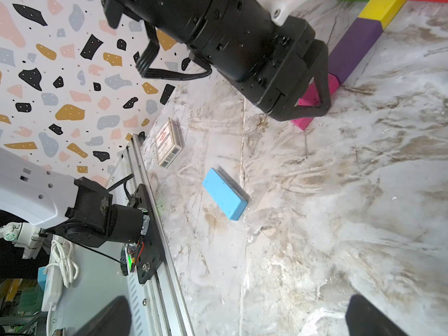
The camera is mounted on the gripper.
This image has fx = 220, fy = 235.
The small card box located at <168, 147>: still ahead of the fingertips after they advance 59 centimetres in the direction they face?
No.

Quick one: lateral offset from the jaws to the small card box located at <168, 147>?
Roughly 14.2 centimetres left for the small card box located at <168, 147>.

